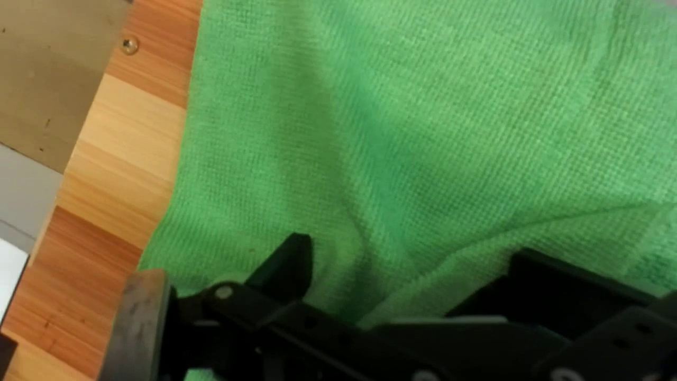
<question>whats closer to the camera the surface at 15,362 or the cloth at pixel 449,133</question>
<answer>The cloth at pixel 449,133 is nearer.</answer>
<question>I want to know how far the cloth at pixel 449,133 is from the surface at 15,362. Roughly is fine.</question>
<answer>Around 231 mm, point to point.</answer>
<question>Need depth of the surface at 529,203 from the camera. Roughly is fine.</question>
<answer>142 mm from the camera.</answer>
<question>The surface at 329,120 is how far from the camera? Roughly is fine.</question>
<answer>That's 153 mm.</answer>
